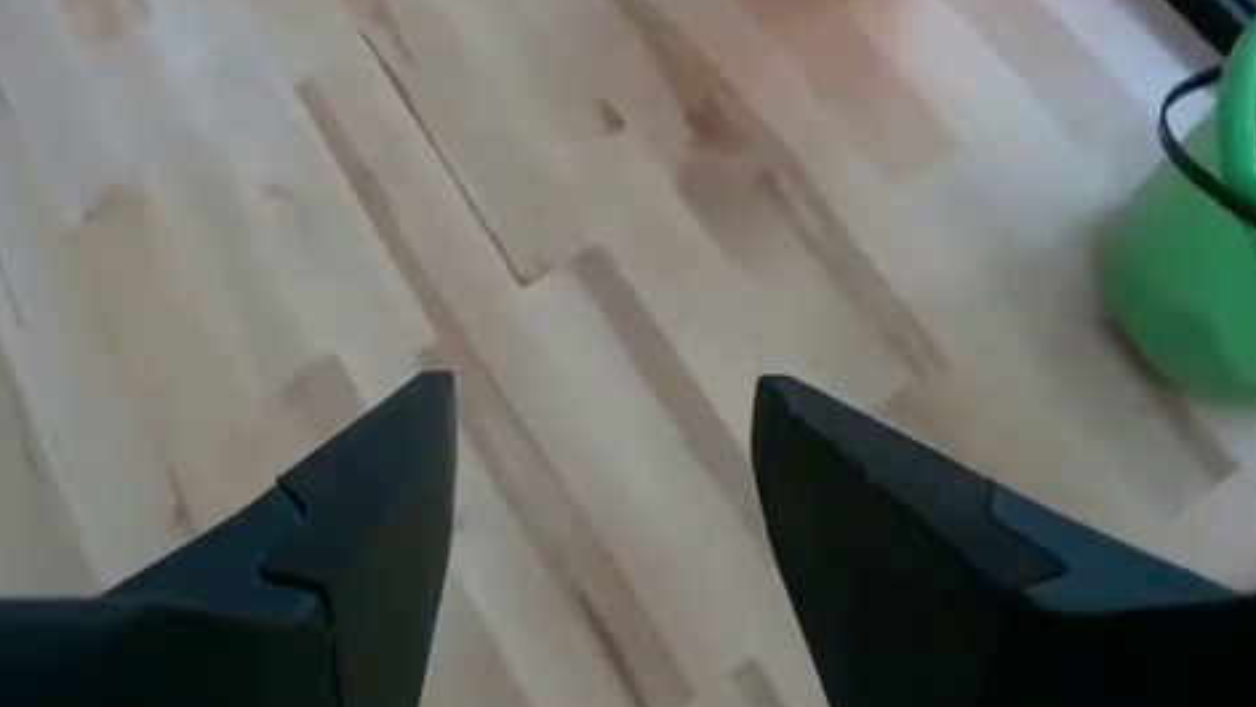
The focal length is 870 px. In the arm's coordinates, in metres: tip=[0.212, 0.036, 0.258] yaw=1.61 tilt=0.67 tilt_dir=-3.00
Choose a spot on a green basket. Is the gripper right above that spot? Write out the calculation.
Green basket: at (1228, 310)
Going straight down, the gripper lands at: (623, 514)
Offset right in the picture ≈ 0.216 m
Offset up in the picture ≈ 0.065 m
Picture right, in the arm's axes = (cos(yaw), sin(yaw)) = (cos(1.61), sin(1.61)) = (-0.039, 0.999)
Picture up, in the arm's axes = (-sin(yaw), cos(yaw)) = (-0.999, -0.039)
Move = offset right × picture right + offset up × picture up = 0.216 × (-0.039, 0.999) + 0.065 × (-0.999, -0.039) = (-0.073, 0.213) m
New position = tip + move = (0.212, 0.036) + (-0.073, 0.213) = (0.139, 0.249) m
Length of the move = √((-0.073)² + 0.213²) = 0.225 m
Lined up (within 0.02 m)? 0.225 ≥ 0.02, so no
